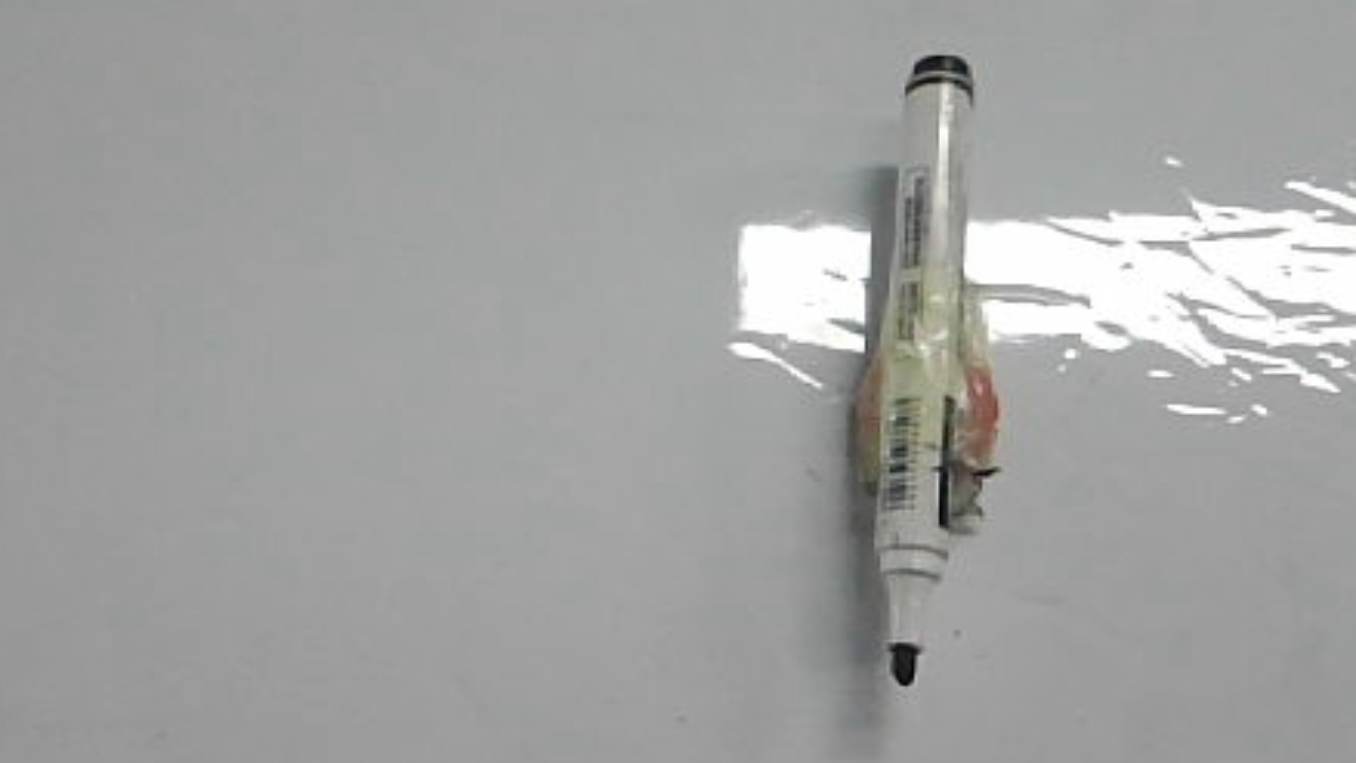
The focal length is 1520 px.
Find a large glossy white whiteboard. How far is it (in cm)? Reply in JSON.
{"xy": [276, 526], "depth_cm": 31.5}
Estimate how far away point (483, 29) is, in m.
0.353
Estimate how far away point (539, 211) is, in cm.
34.0
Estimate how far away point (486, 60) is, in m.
0.351
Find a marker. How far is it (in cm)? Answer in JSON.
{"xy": [928, 412], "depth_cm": 30.0}
